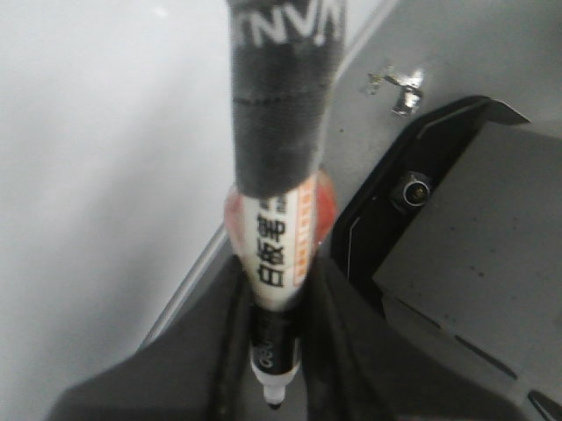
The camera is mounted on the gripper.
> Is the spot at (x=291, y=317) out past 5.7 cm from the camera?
Yes.
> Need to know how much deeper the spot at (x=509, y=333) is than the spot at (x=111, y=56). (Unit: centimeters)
34.2 cm.
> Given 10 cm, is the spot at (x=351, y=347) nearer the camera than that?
Yes.
